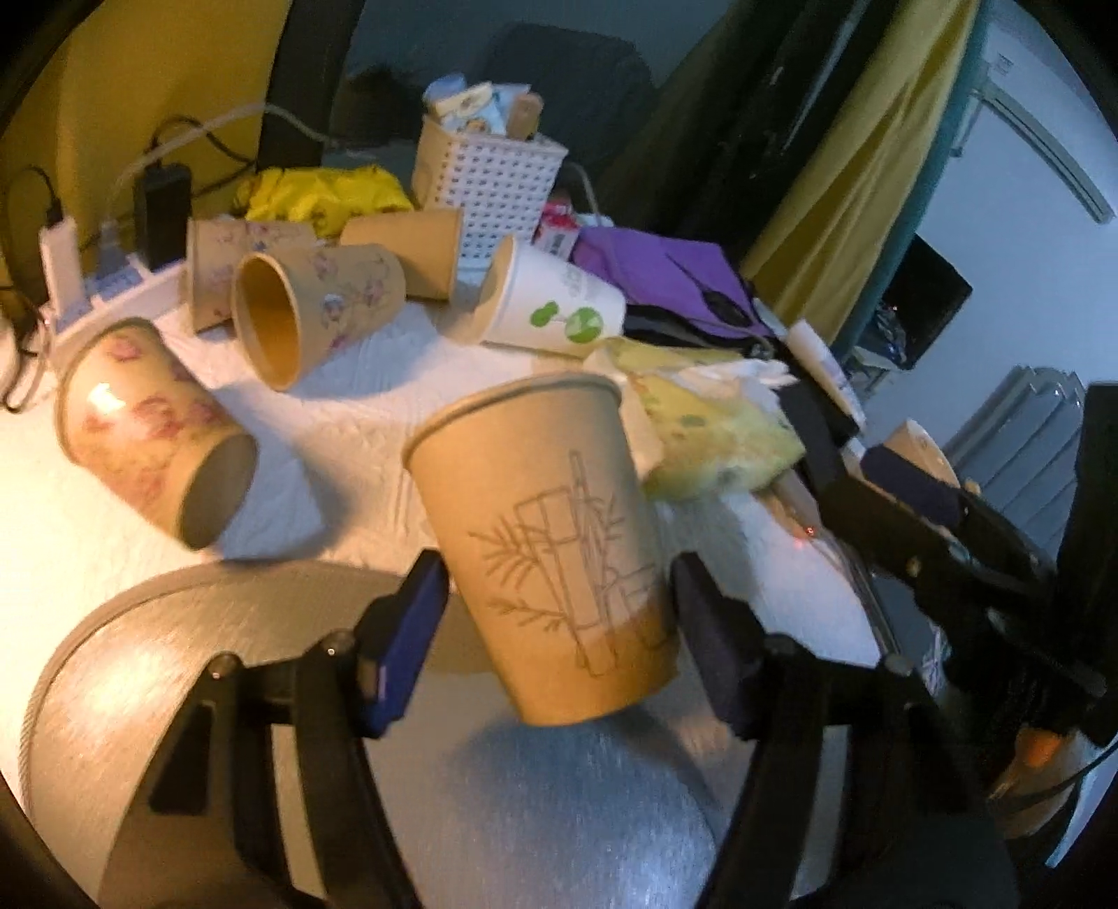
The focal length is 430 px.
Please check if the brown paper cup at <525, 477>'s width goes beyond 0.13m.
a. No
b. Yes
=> a
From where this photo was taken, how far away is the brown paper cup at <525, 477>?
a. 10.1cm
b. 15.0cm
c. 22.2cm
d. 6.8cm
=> a
